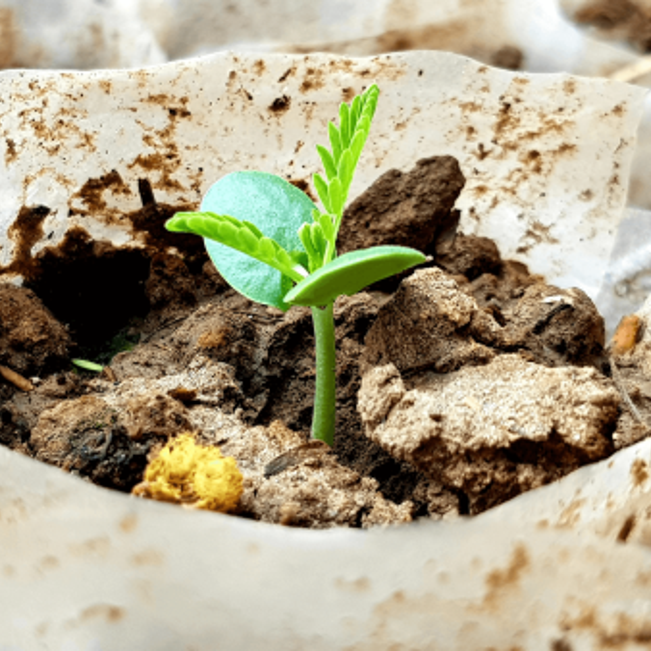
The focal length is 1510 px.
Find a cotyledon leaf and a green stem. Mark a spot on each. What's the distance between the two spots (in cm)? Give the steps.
Cotyledon leaf: pixel (353, 274), depth ≈ 19.4 cm
Green stem: pixel (324, 374), depth ≈ 21.3 cm
Gap across the image ≈ 1.4 cm
Depth gap = 21.3 - 19.4 = 1.9 cm
Straight-line distance = sqrt(gap across the image^2 + depth gap^2) = sqrt(1.4^2 + 1.9^2) = 2.4 cm
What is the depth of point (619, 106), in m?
0.256
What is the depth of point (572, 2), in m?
0.298
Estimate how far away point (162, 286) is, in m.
0.254
